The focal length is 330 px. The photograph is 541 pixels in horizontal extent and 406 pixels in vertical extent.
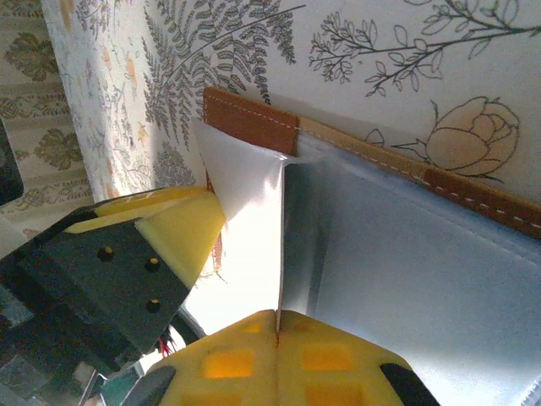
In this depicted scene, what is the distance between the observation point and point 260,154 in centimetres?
11.8

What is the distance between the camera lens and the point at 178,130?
0.190m

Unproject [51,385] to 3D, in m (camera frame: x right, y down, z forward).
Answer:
(-0.084, 0.069, 0.124)

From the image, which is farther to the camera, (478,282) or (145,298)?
(145,298)

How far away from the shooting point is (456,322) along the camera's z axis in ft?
0.258

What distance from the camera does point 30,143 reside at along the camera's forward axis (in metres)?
0.517

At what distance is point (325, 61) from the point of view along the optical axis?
0.095 meters

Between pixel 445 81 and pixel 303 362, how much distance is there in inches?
2.66

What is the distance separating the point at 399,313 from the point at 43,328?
0.423ft

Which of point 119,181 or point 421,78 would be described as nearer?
point 421,78

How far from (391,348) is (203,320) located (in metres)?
0.174

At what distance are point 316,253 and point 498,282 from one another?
0.053 meters

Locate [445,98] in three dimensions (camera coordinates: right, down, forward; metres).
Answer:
(0.038, -0.023, 0.072)

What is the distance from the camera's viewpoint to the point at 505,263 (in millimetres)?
66

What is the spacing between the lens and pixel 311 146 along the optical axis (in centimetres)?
10.2

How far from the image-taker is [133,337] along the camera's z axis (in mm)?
133

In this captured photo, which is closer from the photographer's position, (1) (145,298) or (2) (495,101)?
(2) (495,101)

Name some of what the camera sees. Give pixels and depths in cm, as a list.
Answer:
- thin pale sheet (249,228): 13.7 cm
